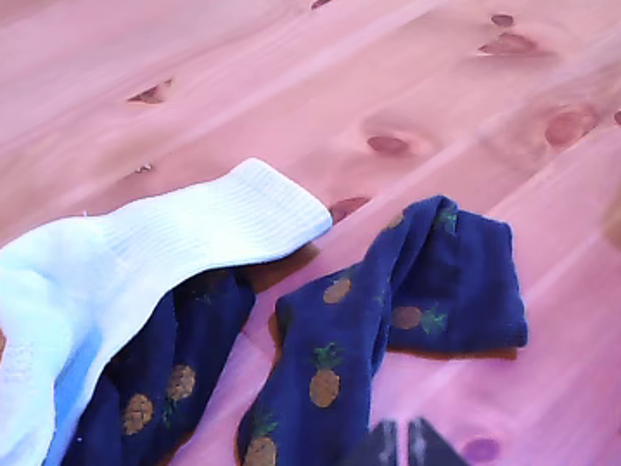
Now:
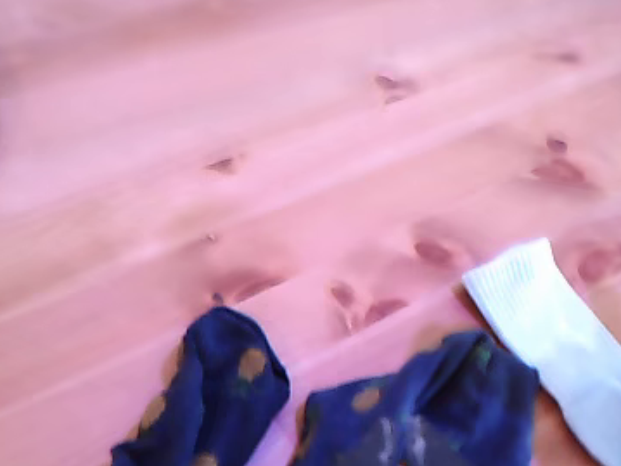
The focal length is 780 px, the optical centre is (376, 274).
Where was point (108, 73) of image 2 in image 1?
[11, 24]
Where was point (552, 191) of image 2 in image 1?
[505, 65]
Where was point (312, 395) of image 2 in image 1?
[281, 300]
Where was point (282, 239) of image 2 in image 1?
[225, 157]
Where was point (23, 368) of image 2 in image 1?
out of view
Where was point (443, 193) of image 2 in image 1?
[390, 85]
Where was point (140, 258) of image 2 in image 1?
[75, 199]
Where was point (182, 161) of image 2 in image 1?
[104, 98]
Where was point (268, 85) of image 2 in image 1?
[186, 10]
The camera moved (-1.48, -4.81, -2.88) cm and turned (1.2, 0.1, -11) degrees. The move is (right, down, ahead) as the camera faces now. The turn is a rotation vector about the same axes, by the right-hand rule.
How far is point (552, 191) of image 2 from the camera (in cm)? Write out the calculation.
In image 1: (505, 65)
Lens distortion: small
With the camera's turn undone = (505, 65) rotated by (-1.2, -0.1, 11) degrees = (539, 110)
Parallax in y = 110 − 191 = -81 px
Pixels from centre = 110 − 274 = -164 px
Depth = (focal length × move down − pixels from centre × move ahead) / parallax = (780 × (-4.81) − (-164) × (-2.88)) / (-81) = (-3751.8 − 472.32) / (-81) = -4224.12 / (-81) = 52.1 cm
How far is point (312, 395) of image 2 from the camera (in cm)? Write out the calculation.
In image 1: (281, 300)
Lens distortion: small
With the camera's turn undone = (281, 300) rotated by (-1.2, -0.1, 11) degrees = (275, 298)
Parallax in y = 298 − 395 = -97 px
Pixels from centre = 298 − 274 = 24 px
Depth = (focal length × move down − pixels from centre × move ahead) / parallax = (780 × (-4.81) − 24 × (-2.88)) / (-97) = (-3751.8 − (-69.12)) / (-97) = -3682.68 / (-97) = 38.0 cm
